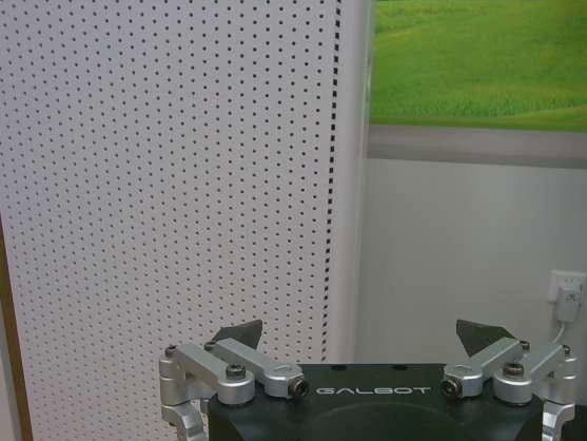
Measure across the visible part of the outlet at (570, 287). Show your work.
True span ≈ 8.1 cm
Endpoints: (550, 286), (584, 288)
Span in the image = √((584 - 550)² + (288 - 286)²) = 34 px
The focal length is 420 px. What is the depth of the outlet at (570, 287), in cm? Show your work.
Depth = focal length × true span / span in the image = 420 × 8.1 / 34 = 100.1 cm
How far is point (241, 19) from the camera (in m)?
0.516
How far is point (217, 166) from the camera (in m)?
0.566
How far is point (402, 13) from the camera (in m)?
0.967
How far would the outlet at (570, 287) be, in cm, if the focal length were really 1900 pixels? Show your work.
Depth = focal length × true span / span in the image = 1900 × 8.1 / 34 = 452.6 cm
